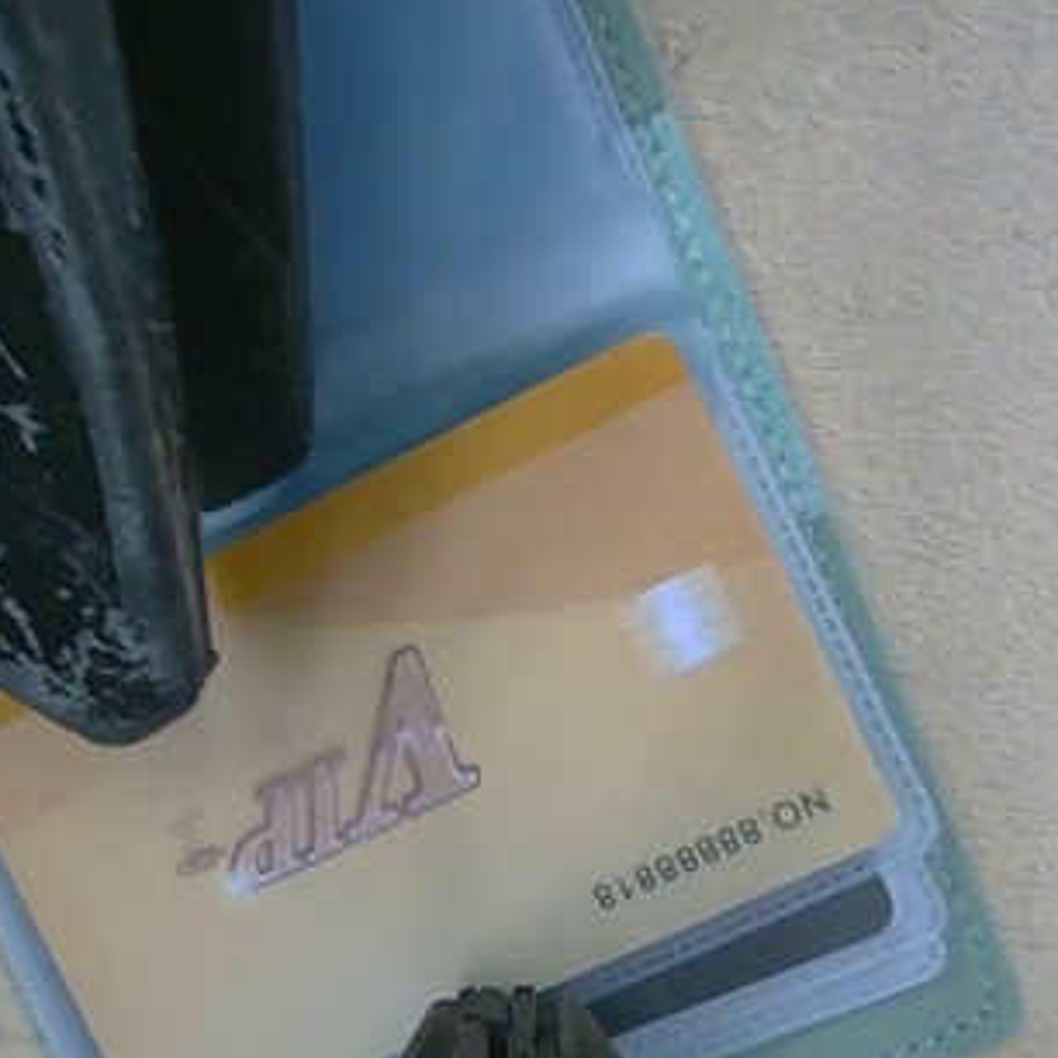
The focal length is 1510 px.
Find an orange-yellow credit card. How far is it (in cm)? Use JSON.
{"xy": [513, 755], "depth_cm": 15.2}
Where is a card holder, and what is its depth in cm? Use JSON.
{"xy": [513, 236], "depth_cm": 15.4}
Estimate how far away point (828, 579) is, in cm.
15.5
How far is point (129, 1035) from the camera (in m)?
0.163
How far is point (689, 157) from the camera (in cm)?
15.2
